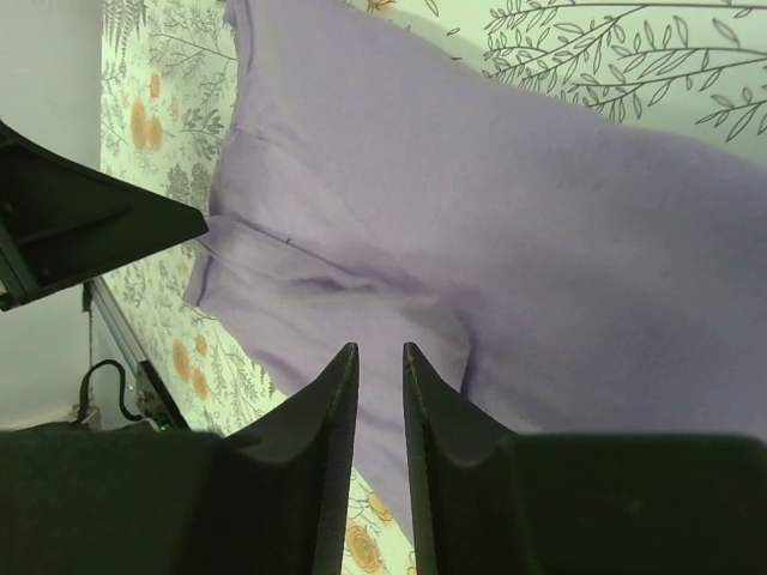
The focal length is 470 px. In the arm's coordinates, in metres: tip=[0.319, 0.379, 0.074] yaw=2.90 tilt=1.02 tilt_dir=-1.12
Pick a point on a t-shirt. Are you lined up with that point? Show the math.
T-shirt: pixel (539, 216)
Where the gripper would land if lowered straight down: (471, 328)
Gap right in the picture ≈ 0.029 m
Gap up in the picture ≈ 0.043 m
Picture right, in the arm's axes = (cos(yaw), sin(yaw)) = (cos(2.90), sin(2.90)) = (-0.971, 0.239)
Picture up, in the arm's axes = (-sin(yaw), cos(yaw)) = (-0.239, -0.971)
Move = gap right × picture right + gap up × picture up = 0.029 × (-0.971, 0.239) + 0.043 × (-0.239, -0.971) = (-0.038, -0.035) m
Target = tip + move = (0.319, 0.379) + (-0.038, -0.035) = (0.281, 0.344) m
Length of the move = √((-0.038)² + (-0.035)²) = 0.052 m
Lined up (within 0.02 m)? 0.052 ≥ 0.02, so no
